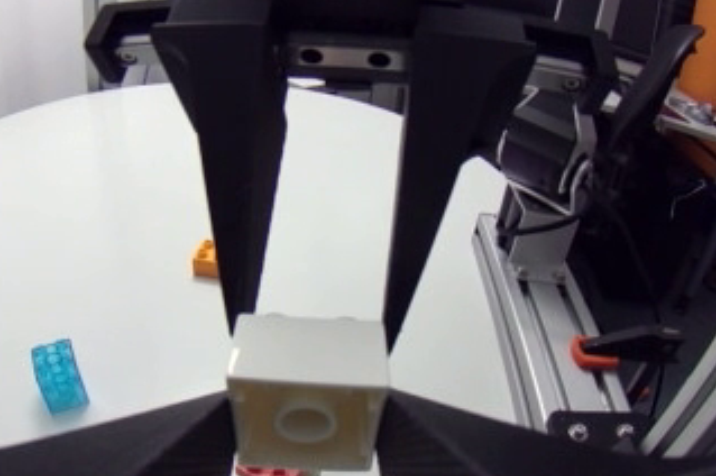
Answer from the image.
Does moving the white duplo block located at column 308, row 398 rightward, as the camera sees it, eat into the gap between it and the blue brick located at column 59, row 373?

no

If a cover slid in from the right edge of the image, would the white duplo block located at column 308, row 398 be hidden before or after the blue brick located at column 59, row 373?

before

